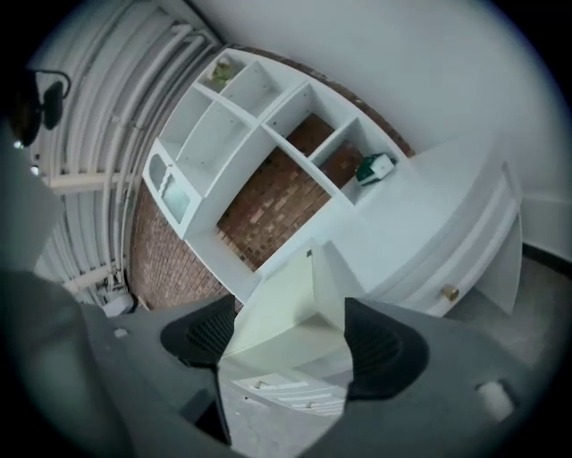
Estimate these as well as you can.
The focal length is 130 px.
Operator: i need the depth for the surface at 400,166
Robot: 14.7 inches
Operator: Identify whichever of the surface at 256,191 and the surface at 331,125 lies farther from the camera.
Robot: the surface at 256,191
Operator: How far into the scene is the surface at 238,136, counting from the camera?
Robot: 28.9 inches
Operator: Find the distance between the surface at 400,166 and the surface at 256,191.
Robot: 30.6 inches
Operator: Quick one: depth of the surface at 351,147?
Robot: 26.8 inches
